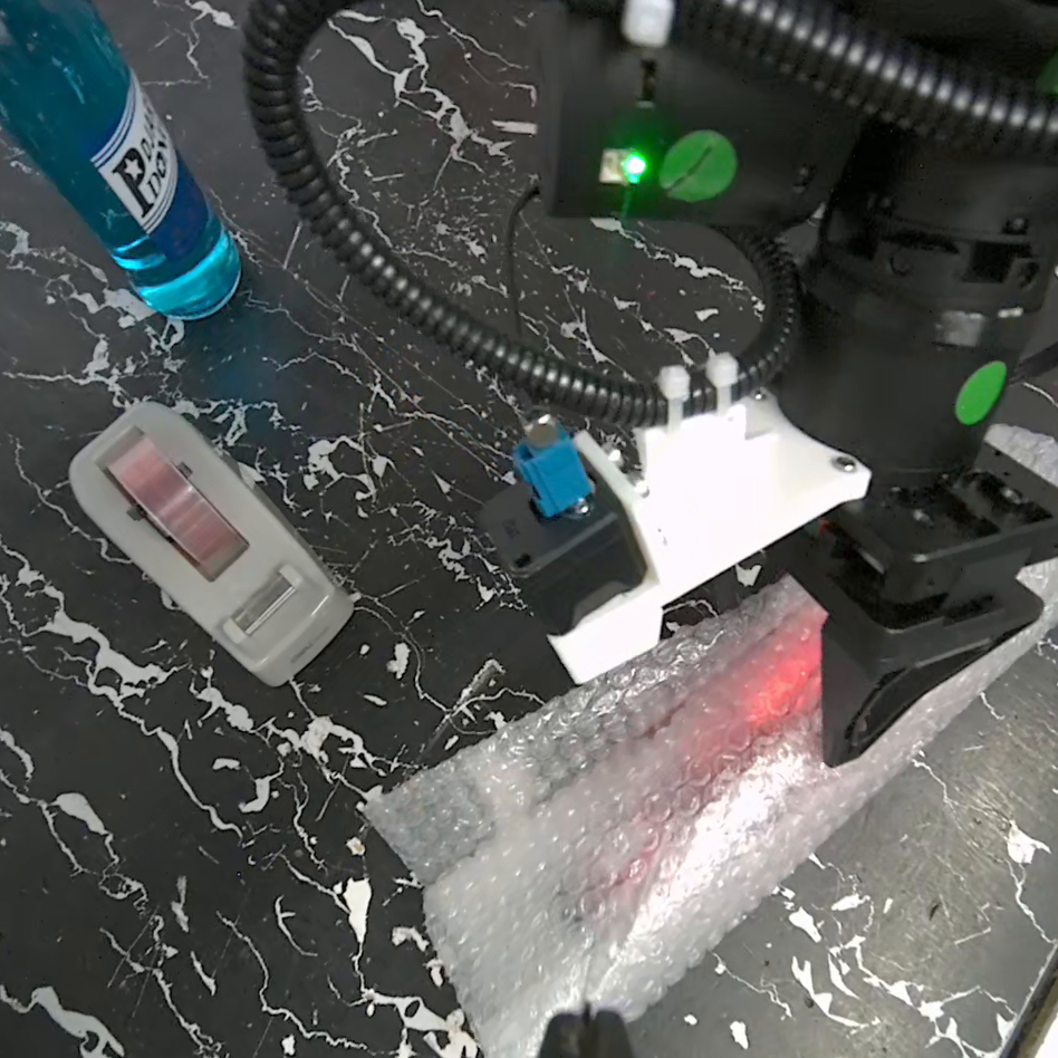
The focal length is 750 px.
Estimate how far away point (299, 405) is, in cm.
37.5
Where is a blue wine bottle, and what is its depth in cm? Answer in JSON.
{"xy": [21, 29], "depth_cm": 25.7}
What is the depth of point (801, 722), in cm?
27.4
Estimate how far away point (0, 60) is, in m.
0.259
